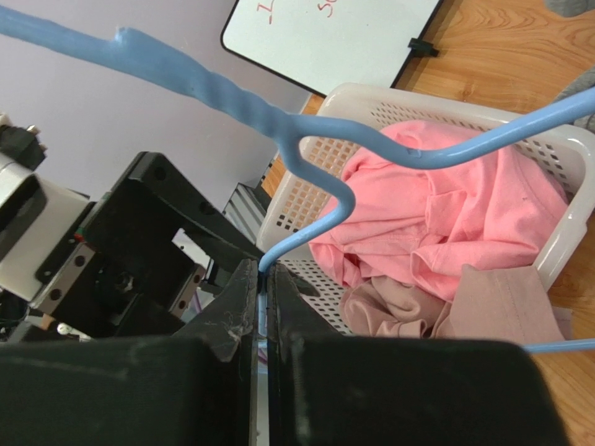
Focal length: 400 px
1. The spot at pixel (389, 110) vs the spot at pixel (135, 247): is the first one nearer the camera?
no
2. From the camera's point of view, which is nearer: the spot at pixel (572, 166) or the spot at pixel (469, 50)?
the spot at pixel (572, 166)
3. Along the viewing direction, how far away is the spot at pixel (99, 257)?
195 mm
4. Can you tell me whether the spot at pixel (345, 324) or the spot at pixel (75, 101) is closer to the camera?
the spot at pixel (345, 324)
